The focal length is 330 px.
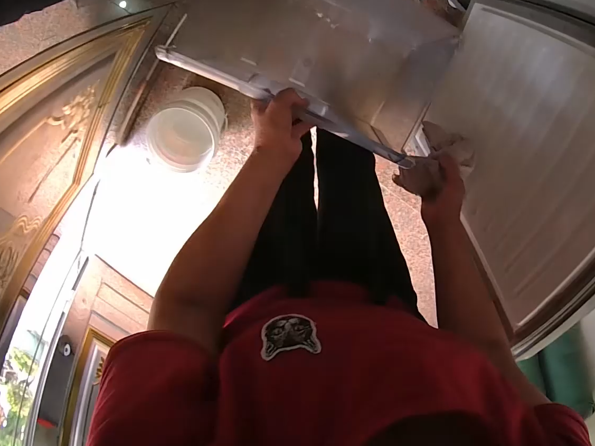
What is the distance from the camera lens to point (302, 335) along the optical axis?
200 millimetres

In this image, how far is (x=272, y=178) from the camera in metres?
0.38

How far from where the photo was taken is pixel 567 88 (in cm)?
33.5

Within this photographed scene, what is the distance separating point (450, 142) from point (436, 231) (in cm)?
16.1

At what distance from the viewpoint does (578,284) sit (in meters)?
0.30

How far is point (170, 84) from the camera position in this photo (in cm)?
93.8

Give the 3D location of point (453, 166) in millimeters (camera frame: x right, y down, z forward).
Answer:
(244, -87, 466)

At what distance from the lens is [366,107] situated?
631mm

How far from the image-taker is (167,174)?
122.6 cm

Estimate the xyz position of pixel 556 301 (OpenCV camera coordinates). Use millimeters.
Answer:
(350, 119, 336)

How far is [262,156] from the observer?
14.46 inches

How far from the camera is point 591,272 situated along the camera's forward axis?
0.29 metres

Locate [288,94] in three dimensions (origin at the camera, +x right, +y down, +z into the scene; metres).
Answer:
(-0.014, -0.161, 0.389)
